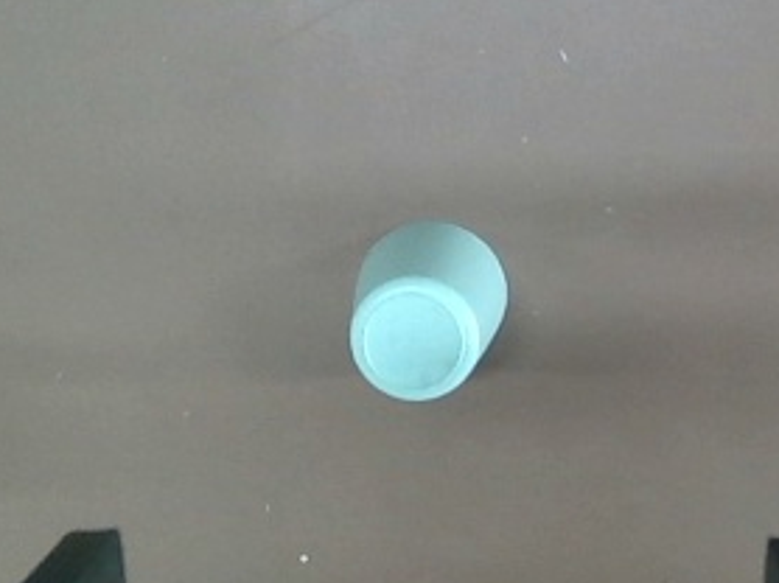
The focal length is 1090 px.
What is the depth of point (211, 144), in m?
0.543
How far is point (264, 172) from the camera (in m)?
0.544
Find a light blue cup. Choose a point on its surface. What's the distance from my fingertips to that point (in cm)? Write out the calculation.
Where the fingertips would meet: at (456, 564), depth ~ 16.4 cm
Light blue cup: at (430, 298), depth ~ 46.2 cm
Forward = object depth - fingertip depth = 46.2 - 16.4 = 29.8 cm
Right of the fingertips ~ -3.1 cm
Down from the fingertips ~ -0.5 cm
Distance = sqrt(forward**2 + right**2 + down**2) = sqrt(29.8**2 + (-3.1)**2 + (-0.5)**2) = 30.0 cm
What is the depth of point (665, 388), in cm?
55.8
